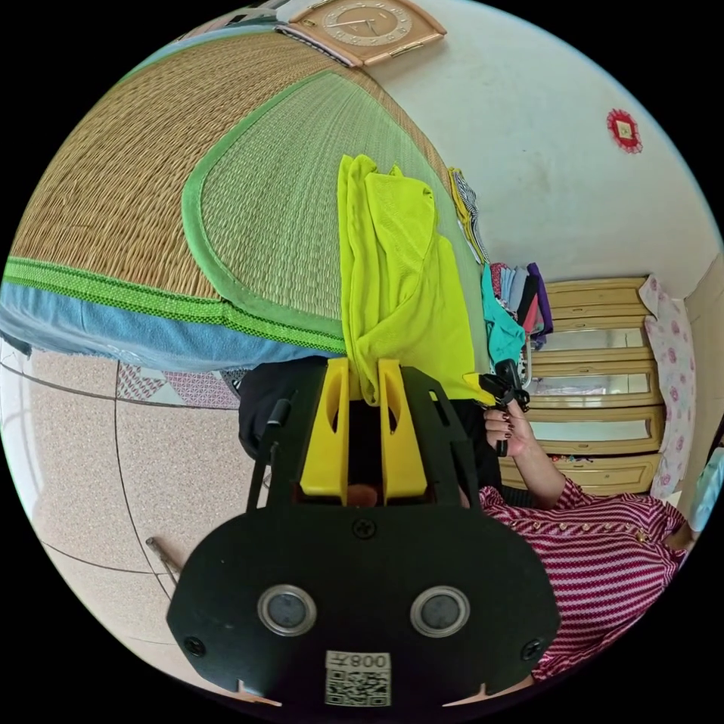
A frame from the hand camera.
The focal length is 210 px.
Estimate the real-world distance between the spot at pixel (415, 270) and the spot at pixel (192, 495).

94.2 centimeters

Measure how far the spot at pixel (542, 390) and the spot at pixel (284, 305) are from each other.

233.7 centimeters

What is the distance between the camera and the spot at pixel (393, 451)?

7.3 centimeters

Which one's nearer, the spot at pixel (541, 284) or the spot at pixel (192, 495)?

The spot at pixel (192, 495)

Depth to the spot at pixel (284, 305), please.

17.1 centimeters

